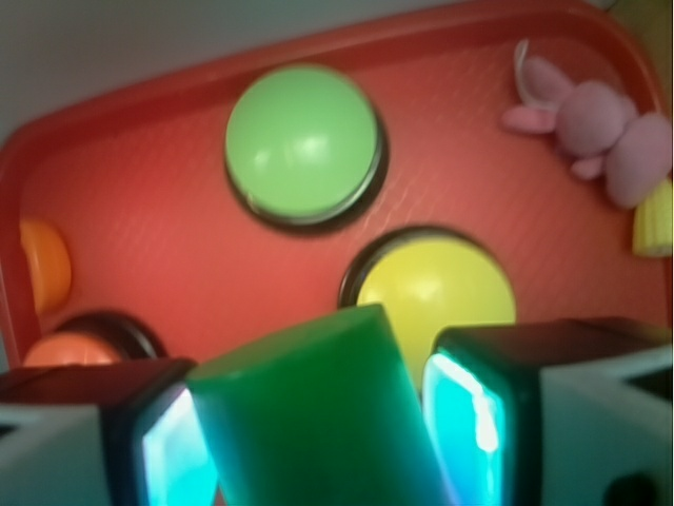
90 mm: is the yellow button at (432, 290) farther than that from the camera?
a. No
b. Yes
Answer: b
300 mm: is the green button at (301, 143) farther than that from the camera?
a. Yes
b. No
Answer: b
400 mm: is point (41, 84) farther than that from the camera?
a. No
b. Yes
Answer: a
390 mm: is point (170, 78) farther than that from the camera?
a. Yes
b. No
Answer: b
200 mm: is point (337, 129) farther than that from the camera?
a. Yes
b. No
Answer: b
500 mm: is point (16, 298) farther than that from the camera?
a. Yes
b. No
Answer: b
